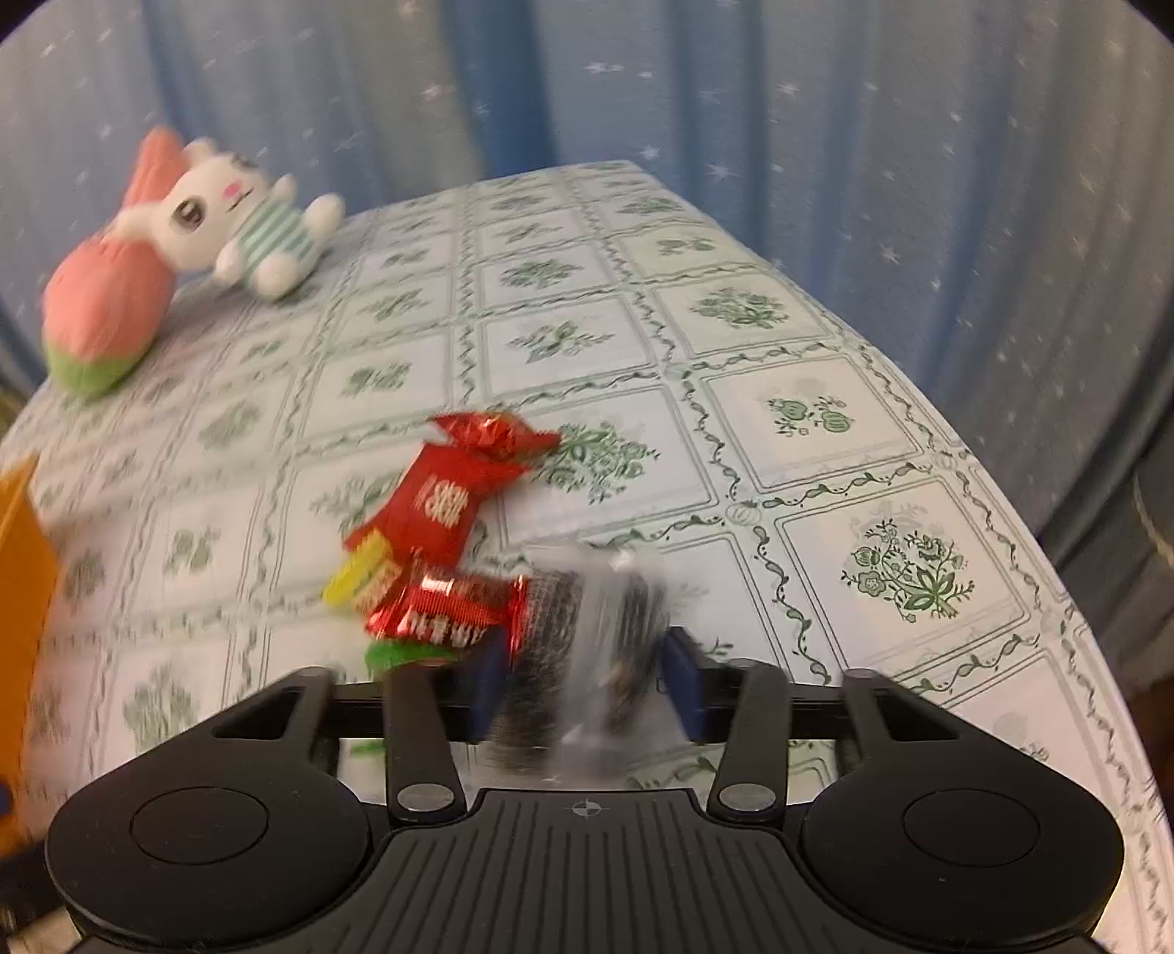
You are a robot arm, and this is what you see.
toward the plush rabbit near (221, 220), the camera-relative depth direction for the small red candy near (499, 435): farther
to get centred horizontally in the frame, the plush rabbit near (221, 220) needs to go right.
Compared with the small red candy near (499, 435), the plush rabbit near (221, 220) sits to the left in the photo.
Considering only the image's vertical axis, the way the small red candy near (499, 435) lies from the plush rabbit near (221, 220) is down.
